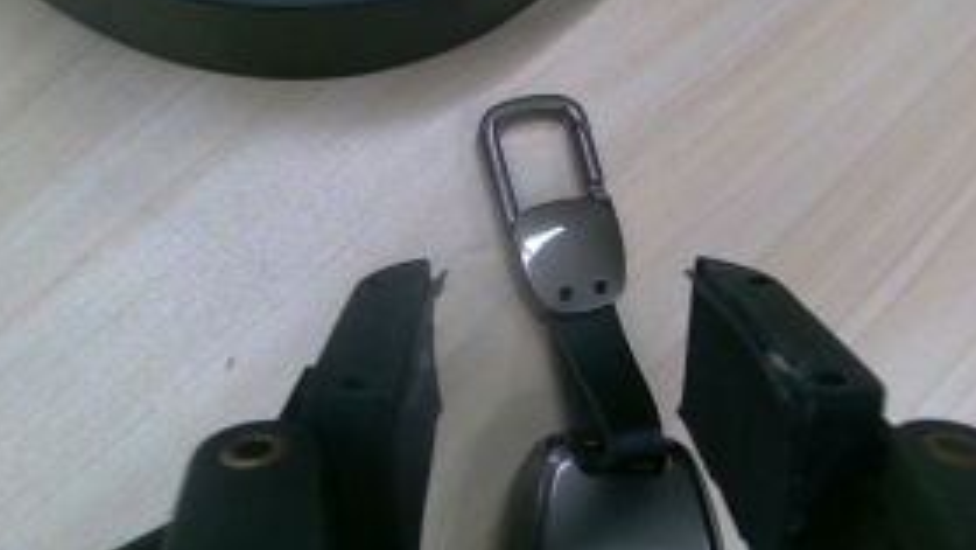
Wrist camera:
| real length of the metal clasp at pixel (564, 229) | 4.3 cm. |
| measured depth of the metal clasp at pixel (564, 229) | 14.1 cm. |
